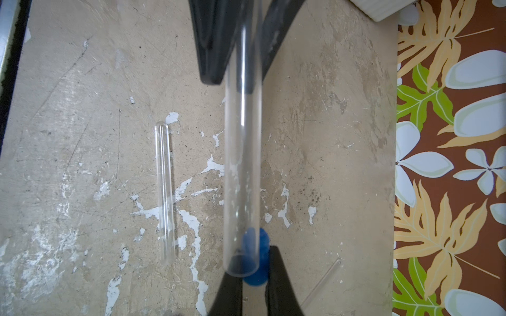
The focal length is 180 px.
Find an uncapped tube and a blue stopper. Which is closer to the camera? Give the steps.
Uncapped tube: pixel (164, 191), depth ≈ 20.7 cm
Blue stopper: pixel (262, 268), depth ≈ 8.2 cm
Comparison: 8.2 < 20.7
Closer: blue stopper
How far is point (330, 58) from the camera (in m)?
0.364
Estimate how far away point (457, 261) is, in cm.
40.3
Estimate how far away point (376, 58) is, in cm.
45.8
